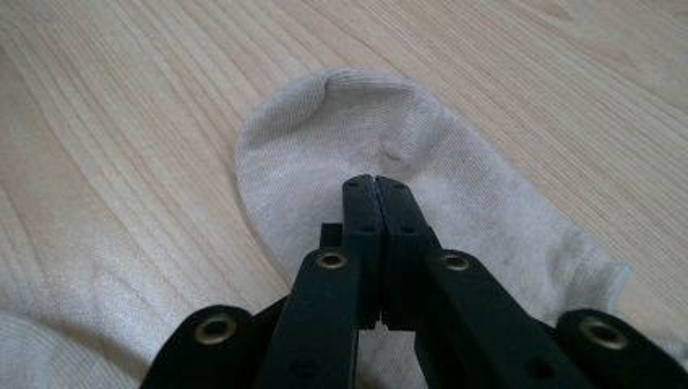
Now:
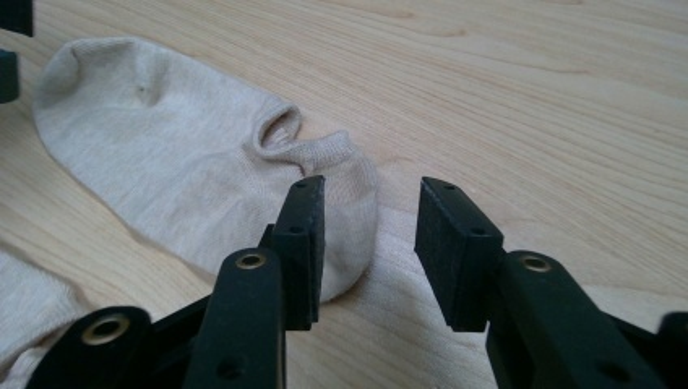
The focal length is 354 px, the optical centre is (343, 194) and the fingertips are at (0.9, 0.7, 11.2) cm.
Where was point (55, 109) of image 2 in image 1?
[265, 151]
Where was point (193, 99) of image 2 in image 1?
[462, 195]
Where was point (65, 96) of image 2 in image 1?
[282, 134]
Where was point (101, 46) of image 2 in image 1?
[367, 85]
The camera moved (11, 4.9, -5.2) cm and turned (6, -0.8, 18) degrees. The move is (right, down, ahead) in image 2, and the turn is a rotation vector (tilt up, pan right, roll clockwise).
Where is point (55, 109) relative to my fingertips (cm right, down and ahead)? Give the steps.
Match in image 1: (265, 151)
Lens distortion: small
With the camera's turn undone = (265, 151) rotated by (-6, 0.8, -18) degrees = (267, 213)
Parallax in x = 267 - 55 = 212 px
Pixels from centre = 267 - 343 = -76 px
Depth = (focal length * move right - pixels from centre * move ahead) / parallax = (354 * 11 - (-76) * (-5.2)) / 212 = (3894 - 395.2) / 212 = 3498.8 / 212 = 16.5 cm
Right of the camera ≈ -13.6 cm
Down from the camera ≈ -4.0 cm
Offset = (right, down, depth) - fingertips = (-13.6, -4.0, 16.5) - (0.9, 0.7, 11.2) = (-14.5, -4.7, 5.3) cm
If I closed now, would that point be between the fingertips? no
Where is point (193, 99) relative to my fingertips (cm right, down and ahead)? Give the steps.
Match in image 1: (462, 195)
Lens distortion: small
With the camera's turn undone = (462, 195) rotated by (-6, 0.8, -18) degrees = (468, 194)
Parallax in x = 468 - 193 = 275 px
Pixels from centre = 468 - 343 = 125 px
Depth = (focal length * move right - pixels from centre * move ahead) / parallax = (354 * 11 - 125 * (-5.2)) / 275 = (3894 - (-650)) / 275 = 4544 / 275 = 16.5 cm
Right of the camera = (x - centre x) * depth / focal length = (193 - 343) * 16.5 / 354 = -7.0 cm
Down from the camera = (y - centre y) * depth / focal length = (99 - 194) * 16.5 / 354 = -4.4 cm
Offset = (right, down, depth) - fingertips = (-7.0, -4.4, 16.5) - (0.9, 0.7, 11.2) = (-7.9, -5.1, 5.3) cm
If I closed now, would that point be between the fingertips? no
